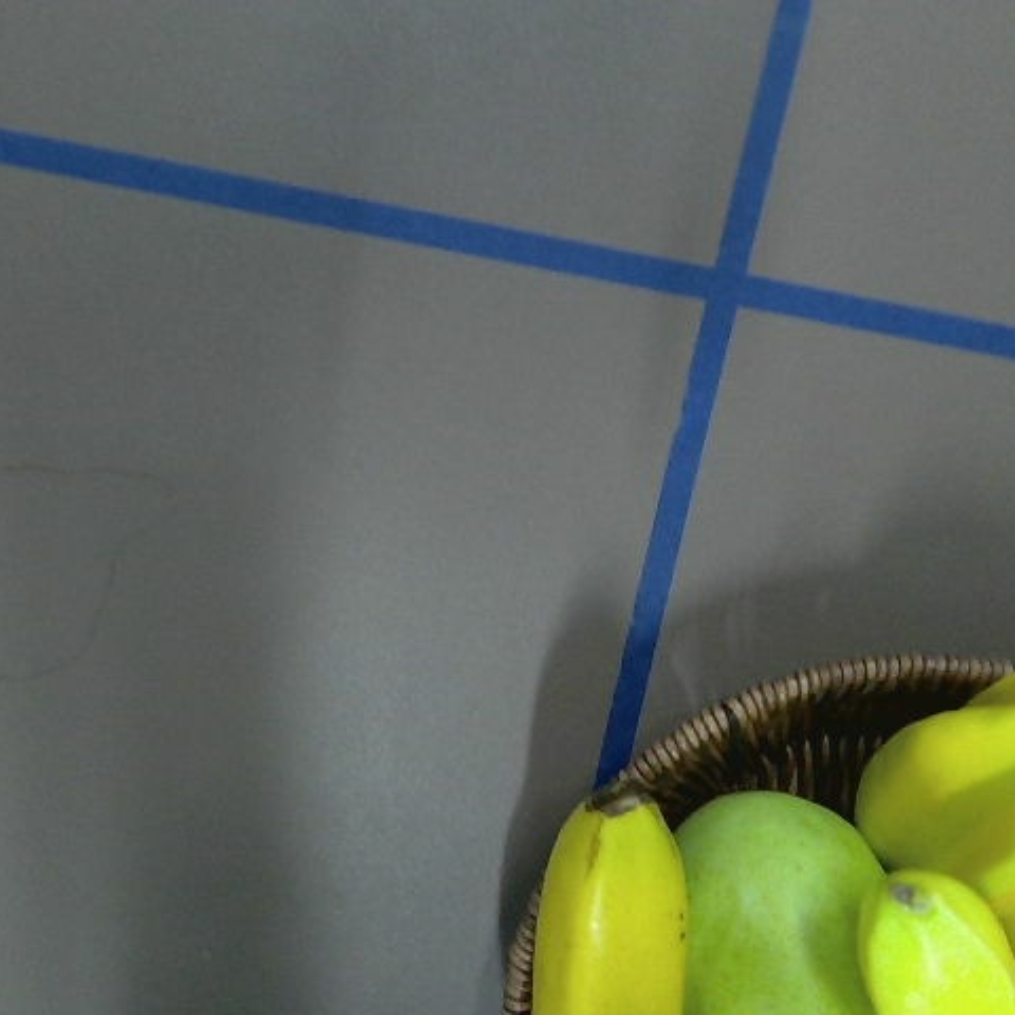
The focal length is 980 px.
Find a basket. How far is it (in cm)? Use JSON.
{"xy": [800, 734], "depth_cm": 29.7}
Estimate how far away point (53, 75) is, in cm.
28.4
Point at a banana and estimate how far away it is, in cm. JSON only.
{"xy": [612, 897], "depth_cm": 23.8}
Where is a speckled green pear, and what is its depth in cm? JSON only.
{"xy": [781, 872], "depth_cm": 26.1}
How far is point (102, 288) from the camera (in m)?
0.293
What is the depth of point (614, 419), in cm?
30.4
